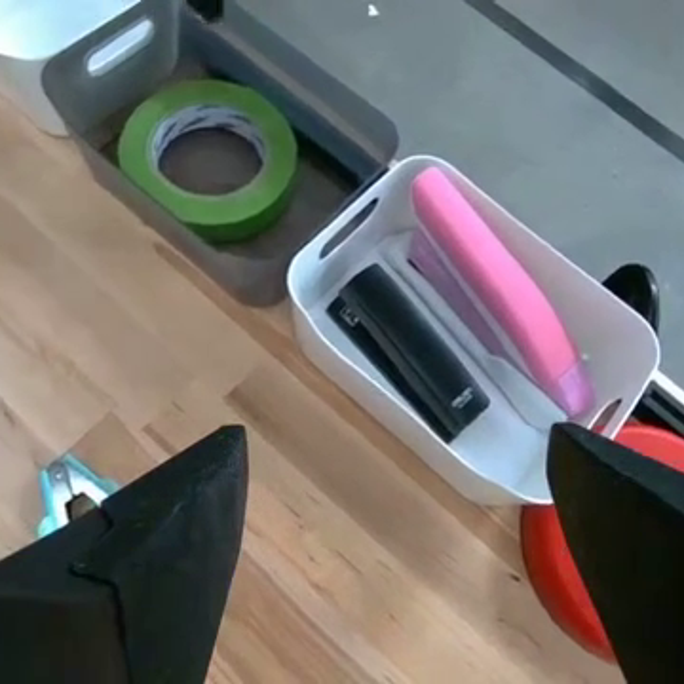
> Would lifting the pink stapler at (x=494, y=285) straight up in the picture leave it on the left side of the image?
No
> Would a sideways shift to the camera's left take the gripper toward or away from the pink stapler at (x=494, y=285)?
Away from
